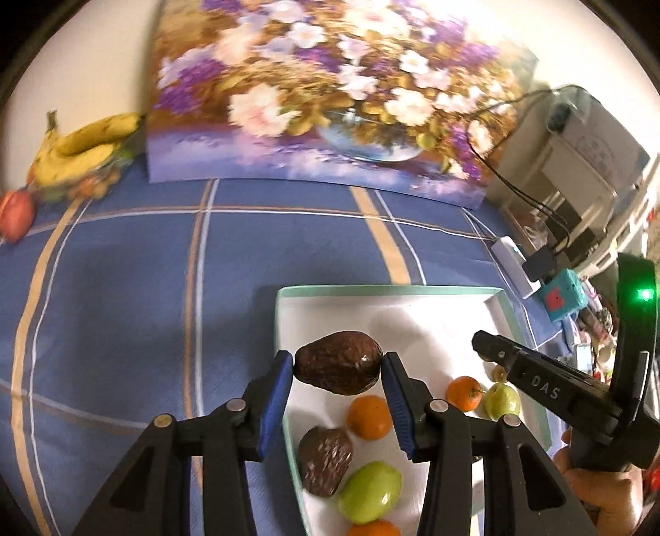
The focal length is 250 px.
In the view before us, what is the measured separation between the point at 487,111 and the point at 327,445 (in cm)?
50.5

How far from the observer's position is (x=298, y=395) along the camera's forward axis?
0.597 feet

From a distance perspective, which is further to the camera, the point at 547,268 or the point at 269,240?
the point at 547,268

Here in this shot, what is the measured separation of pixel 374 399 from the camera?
0.567 feet

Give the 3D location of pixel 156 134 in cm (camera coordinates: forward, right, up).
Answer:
(21.3, -22.1, 19.5)

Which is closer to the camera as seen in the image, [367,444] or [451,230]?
[367,444]

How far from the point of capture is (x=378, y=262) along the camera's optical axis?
0.273 m

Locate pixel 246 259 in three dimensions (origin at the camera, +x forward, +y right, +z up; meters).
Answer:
(0.232, -0.084, 0.029)

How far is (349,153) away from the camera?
316 millimetres

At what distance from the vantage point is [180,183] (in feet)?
0.877

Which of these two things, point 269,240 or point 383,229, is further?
point 383,229

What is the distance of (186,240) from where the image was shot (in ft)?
0.733

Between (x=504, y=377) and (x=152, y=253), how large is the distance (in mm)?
398

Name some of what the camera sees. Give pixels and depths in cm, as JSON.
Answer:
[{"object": "avocado", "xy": [339, 368], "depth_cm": 11.0}]

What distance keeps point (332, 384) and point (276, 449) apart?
0.308 feet

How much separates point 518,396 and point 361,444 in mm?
173

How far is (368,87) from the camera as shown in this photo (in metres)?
0.248

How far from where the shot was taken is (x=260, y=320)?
0.207 metres
